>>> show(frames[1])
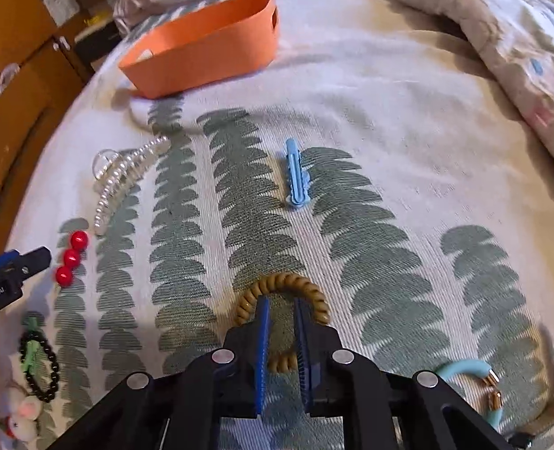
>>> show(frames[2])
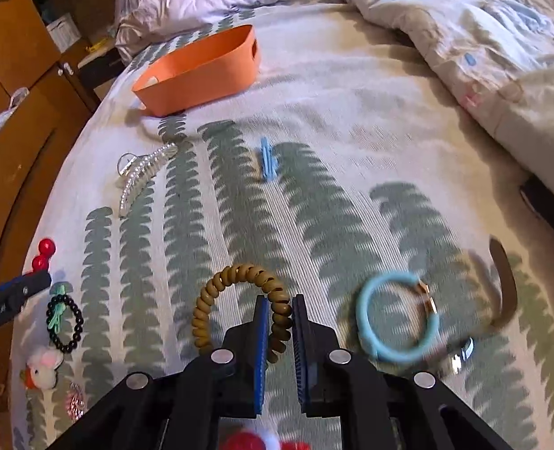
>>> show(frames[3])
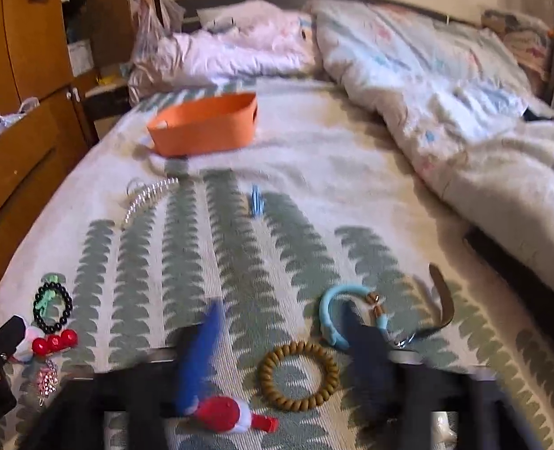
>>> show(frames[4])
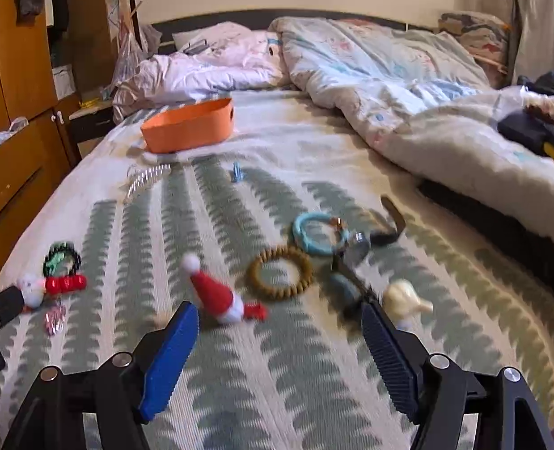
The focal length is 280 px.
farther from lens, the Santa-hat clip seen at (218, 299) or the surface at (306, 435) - The Santa-hat clip seen at (218, 299)
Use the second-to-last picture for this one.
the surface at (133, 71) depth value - 0.852 m
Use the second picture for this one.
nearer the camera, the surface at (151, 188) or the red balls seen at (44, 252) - The red balls seen at (44, 252)
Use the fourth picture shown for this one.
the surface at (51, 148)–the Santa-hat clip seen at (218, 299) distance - 1.697 m
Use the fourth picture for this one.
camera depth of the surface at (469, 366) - 0.156 m
